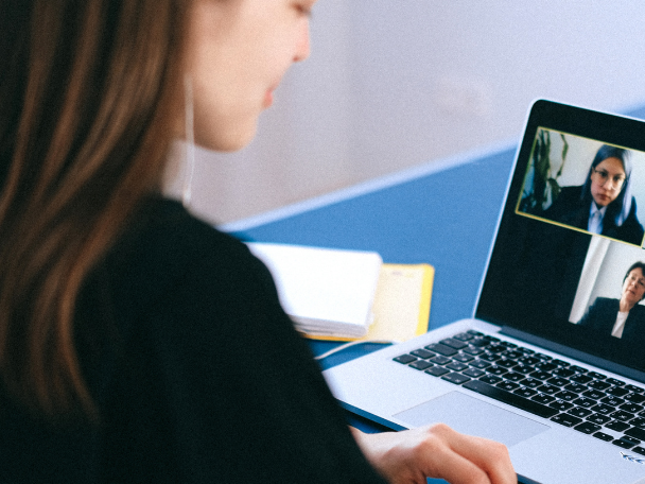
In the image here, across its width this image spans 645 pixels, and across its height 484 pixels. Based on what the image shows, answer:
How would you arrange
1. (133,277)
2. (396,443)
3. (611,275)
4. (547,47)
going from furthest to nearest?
(547,47) → (611,275) → (396,443) → (133,277)

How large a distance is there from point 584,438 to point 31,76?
557 millimetres

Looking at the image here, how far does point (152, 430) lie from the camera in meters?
0.58

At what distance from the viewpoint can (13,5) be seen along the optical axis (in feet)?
2.04

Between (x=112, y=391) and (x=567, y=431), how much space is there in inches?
19.0

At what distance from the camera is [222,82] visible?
67cm

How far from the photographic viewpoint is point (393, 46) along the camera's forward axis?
12.1 ft

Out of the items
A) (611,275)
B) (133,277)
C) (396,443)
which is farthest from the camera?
(611,275)

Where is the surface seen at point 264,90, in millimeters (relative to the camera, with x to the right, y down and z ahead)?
(-37, -98, 713)

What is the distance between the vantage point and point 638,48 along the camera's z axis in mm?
3154

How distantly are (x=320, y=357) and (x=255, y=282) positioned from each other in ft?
1.75

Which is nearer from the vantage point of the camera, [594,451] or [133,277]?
[133,277]

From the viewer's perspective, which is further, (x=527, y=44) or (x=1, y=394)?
(x=527, y=44)

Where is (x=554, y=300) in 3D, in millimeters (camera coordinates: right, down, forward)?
(236, 60, 1094)

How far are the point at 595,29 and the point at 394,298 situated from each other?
2217mm

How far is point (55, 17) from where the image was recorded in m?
0.60

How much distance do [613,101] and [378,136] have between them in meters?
0.90

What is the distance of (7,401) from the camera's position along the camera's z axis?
0.59 m

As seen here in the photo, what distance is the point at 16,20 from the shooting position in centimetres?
62

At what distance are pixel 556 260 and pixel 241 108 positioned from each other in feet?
1.66

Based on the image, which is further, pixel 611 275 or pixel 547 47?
pixel 547 47

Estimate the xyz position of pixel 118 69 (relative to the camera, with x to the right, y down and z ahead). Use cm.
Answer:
(-11, -9, 59)

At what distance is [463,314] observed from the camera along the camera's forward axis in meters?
1.20
